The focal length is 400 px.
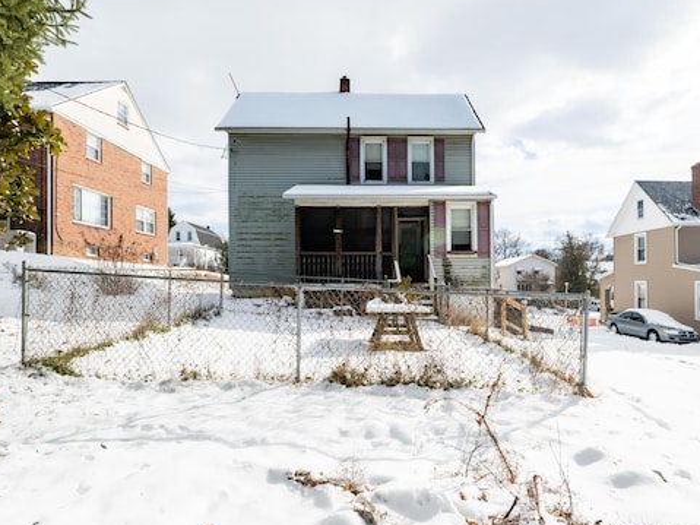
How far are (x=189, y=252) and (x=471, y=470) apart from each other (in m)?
54.4

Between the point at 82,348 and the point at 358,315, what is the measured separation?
6.35 meters

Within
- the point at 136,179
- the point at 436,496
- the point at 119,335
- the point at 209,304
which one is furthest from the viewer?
the point at 136,179

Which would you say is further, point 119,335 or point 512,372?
point 119,335

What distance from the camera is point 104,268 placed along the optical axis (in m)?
14.6

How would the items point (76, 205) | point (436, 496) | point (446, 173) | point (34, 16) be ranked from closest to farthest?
1. point (436, 496)
2. point (34, 16)
3. point (446, 173)
4. point (76, 205)

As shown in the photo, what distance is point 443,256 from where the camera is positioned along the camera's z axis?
13902 mm

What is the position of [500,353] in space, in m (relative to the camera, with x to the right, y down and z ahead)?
(2.75, 1.64, 7.03)

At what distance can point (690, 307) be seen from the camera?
1859 centimetres

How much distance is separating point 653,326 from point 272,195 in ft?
57.9

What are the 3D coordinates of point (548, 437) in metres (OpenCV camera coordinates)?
(1.88, 1.65, 3.58)

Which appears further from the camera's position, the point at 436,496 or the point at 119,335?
the point at 119,335

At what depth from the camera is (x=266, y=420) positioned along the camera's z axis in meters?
4.02

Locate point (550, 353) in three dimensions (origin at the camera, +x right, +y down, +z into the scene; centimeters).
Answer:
(377, 170, 718)

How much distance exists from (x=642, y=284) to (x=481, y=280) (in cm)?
1482

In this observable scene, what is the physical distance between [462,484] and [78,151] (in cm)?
2134

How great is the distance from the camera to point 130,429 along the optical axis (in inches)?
151

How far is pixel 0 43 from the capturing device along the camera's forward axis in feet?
11.3

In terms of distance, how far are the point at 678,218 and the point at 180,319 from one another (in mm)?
23065

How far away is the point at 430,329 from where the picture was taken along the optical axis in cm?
921

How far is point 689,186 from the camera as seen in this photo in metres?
21.1

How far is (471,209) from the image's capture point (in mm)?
13987
